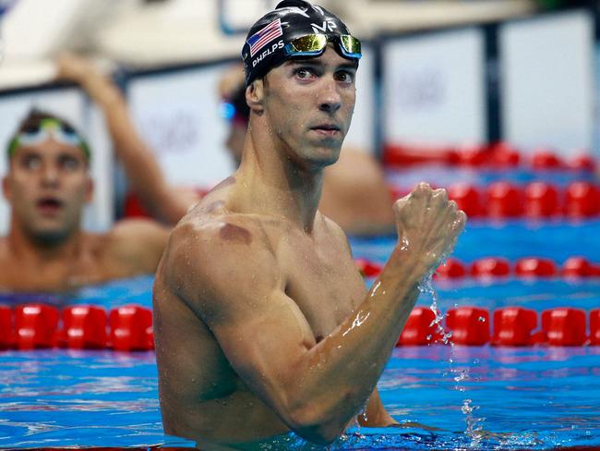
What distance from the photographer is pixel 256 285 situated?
16.2 ft

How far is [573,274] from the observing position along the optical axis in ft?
41.9

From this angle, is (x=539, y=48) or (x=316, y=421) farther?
(x=539, y=48)

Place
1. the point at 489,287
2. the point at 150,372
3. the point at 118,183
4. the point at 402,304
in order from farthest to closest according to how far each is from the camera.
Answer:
the point at 118,183
the point at 489,287
the point at 150,372
the point at 402,304

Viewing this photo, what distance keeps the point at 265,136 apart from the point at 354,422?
812 millimetres

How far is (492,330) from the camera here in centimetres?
962

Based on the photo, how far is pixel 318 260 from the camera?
5.59m

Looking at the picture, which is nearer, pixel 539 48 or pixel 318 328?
pixel 318 328

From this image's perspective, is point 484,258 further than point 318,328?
Yes

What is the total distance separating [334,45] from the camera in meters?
5.32

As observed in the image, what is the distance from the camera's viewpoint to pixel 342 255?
5.89 m

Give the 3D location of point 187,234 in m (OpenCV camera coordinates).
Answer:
(-0.23, 0.02, 5.11)

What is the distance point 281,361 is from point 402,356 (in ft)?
14.4

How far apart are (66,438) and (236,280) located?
152 cm

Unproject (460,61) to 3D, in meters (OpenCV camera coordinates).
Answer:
(1.24, -1.27, 19.12)

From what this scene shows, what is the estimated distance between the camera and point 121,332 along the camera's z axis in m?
9.61

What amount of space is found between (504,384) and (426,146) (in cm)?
1229

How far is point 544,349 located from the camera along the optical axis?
922cm

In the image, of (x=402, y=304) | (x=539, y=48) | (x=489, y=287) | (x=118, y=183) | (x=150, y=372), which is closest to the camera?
(x=402, y=304)

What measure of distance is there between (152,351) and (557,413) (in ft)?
9.80

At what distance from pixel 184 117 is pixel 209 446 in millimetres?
11251

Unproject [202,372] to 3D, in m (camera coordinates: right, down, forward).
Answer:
(-0.21, 0.31, 5.25)

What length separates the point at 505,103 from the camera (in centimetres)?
1934
